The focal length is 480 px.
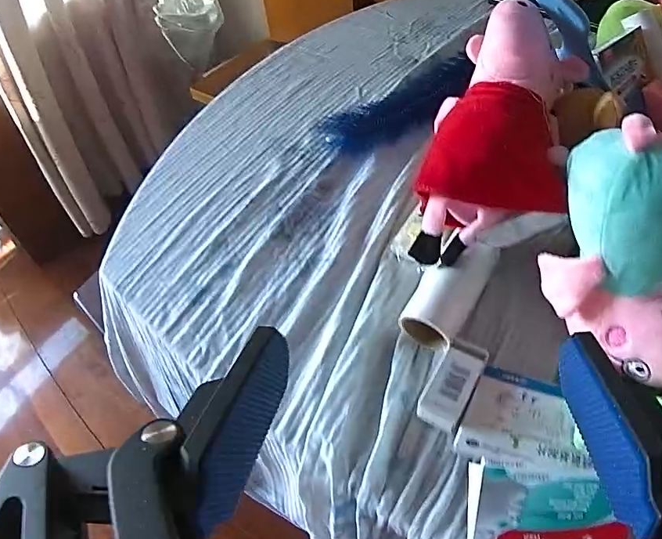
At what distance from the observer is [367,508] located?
31.5cm

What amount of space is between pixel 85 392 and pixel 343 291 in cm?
121.7

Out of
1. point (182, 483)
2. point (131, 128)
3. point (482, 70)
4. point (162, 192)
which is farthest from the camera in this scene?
point (131, 128)

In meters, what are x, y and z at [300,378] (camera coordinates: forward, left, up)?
(0.382, 0.026, -0.087)

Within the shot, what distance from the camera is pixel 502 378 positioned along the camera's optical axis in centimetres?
33.4

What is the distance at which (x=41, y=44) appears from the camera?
1.140 metres

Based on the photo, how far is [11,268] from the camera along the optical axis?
1682 millimetres

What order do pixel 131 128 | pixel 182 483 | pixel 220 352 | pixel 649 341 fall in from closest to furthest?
pixel 182 483 → pixel 649 341 → pixel 220 352 → pixel 131 128

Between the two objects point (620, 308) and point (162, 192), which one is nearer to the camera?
point (620, 308)

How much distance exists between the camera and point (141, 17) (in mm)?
1242

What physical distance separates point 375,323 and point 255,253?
0.478 ft

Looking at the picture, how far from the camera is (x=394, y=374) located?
0.364 m

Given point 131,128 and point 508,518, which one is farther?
point 131,128

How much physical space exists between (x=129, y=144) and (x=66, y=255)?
501mm

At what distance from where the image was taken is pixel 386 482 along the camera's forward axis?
318mm

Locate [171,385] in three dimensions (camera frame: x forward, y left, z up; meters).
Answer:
(0.485, 0.172, -0.125)

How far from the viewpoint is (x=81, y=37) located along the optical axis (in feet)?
4.047

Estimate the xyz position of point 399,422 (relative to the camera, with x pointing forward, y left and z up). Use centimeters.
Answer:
(34.2, -4.7, -11.4)

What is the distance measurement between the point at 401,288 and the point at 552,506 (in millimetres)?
218

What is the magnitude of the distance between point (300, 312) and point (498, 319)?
0.167m

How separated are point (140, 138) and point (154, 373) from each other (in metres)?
1.256

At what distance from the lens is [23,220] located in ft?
4.886

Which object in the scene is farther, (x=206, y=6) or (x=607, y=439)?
(x=206, y=6)
